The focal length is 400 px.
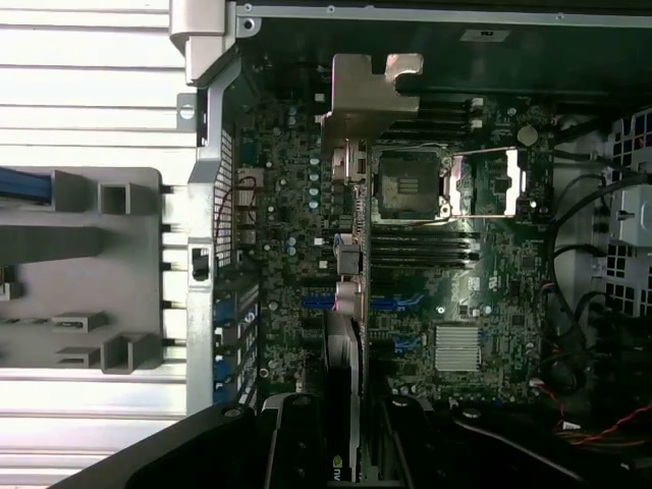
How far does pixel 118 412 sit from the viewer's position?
41.9 centimetres

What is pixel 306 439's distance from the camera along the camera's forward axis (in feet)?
0.28

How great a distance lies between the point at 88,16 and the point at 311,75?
0.25 metres

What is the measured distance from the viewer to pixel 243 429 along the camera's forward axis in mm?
96

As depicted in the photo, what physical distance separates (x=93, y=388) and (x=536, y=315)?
46.2cm

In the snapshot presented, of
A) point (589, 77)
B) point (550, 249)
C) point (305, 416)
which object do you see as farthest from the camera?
point (550, 249)

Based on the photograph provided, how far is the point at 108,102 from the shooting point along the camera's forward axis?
40.7 cm

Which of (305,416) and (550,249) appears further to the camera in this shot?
(550,249)

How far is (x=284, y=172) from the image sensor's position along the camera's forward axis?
390 mm

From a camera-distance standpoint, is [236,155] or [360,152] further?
[236,155]

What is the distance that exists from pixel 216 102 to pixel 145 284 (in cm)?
23.3

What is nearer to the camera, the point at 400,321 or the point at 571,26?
the point at 571,26

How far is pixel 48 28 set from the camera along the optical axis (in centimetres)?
40.4

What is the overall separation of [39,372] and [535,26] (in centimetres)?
53.6

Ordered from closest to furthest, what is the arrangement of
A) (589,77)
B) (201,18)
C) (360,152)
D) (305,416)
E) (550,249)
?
(305,416)
(360,152)
(201,18)
(589,77)
(550,249)

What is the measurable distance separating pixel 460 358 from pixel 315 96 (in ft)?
0.95

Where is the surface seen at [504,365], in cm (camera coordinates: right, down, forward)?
(18.0, 11.6, 39.8)

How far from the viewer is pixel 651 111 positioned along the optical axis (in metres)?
0.35

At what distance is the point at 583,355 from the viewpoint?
1.217ft

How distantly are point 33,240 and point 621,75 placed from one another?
499 millimetres

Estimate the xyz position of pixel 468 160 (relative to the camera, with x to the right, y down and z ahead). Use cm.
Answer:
(13.8, -8.6, 38.7)

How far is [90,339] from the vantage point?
0.41 metres

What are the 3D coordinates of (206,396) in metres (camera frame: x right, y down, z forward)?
(-0.073, 0.091, 0.247)
